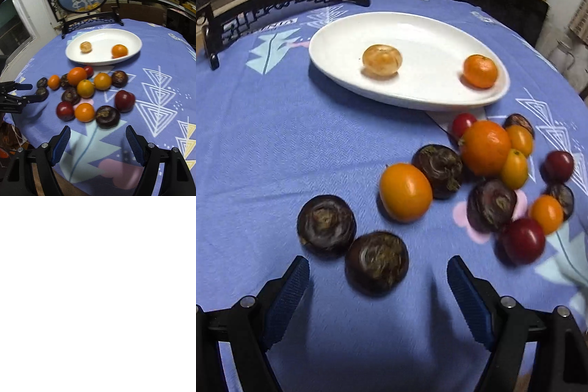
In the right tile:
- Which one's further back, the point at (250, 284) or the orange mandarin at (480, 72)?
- The orange mandarin at (480, 72) is further away.
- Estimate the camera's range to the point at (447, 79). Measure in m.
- Roughly 0.23 metres.
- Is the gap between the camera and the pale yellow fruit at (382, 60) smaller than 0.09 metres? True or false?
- false
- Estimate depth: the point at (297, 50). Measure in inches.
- Roughly 10 inches from the viewpoint.
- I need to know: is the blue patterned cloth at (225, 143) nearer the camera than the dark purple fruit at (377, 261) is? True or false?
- false
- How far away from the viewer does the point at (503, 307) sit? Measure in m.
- Estimated at 0.07 metres.
